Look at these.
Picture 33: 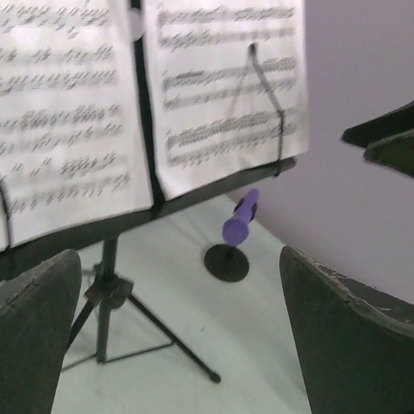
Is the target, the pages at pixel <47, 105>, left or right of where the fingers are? left
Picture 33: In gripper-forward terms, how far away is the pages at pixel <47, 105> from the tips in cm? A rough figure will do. 14 cm
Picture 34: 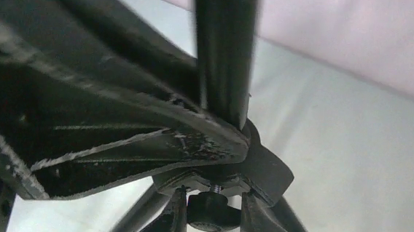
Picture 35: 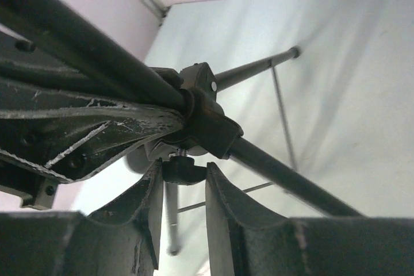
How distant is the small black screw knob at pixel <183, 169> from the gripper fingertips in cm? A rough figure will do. 1 cm
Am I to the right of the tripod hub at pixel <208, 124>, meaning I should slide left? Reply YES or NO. NO
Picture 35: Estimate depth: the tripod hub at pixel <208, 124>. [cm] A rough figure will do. 13 cm
